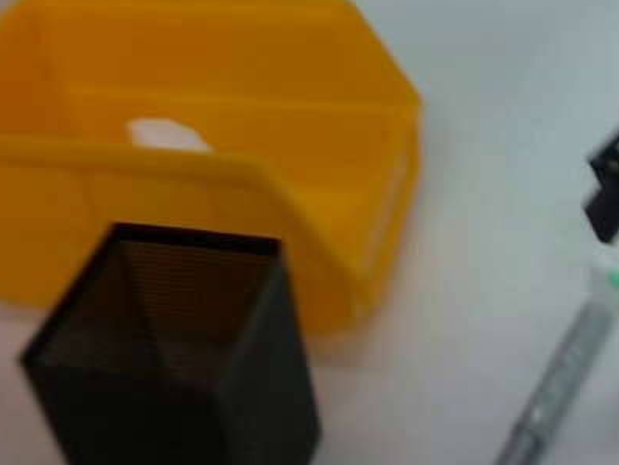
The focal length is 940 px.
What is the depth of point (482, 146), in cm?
55.8
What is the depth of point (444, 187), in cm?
53.2
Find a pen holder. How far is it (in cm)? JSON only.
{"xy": [196, 419], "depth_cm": 30.0}
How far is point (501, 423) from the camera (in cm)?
40.0
